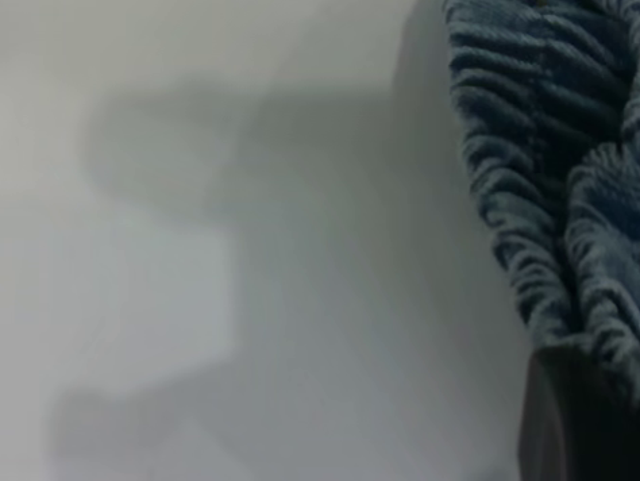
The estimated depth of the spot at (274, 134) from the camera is 0.192 m.
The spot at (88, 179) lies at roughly 0.190 m from the camera.
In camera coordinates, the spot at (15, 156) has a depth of 0.189 m.
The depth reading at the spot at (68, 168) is 0.190 m.
